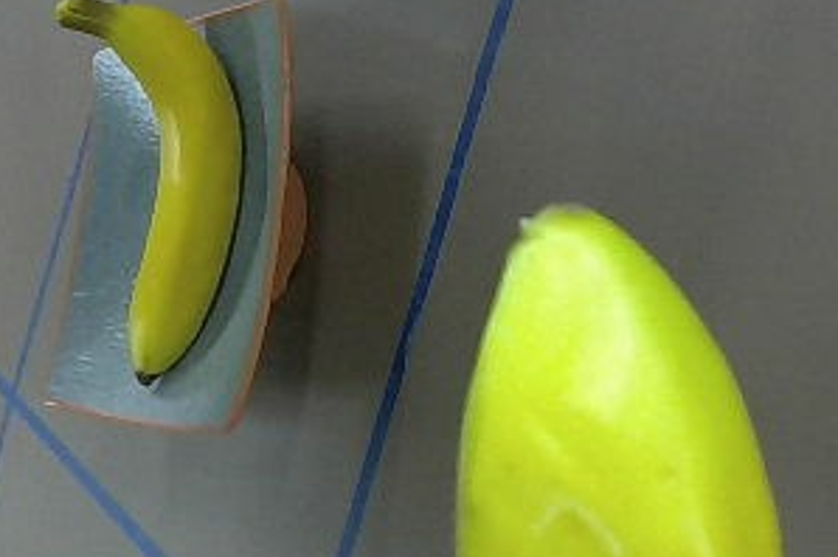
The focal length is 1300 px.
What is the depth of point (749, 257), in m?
0.472
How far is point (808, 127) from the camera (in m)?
0.463
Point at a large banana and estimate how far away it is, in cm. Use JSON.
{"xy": [181, 80], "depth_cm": 65.4}
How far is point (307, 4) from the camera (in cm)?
73.8
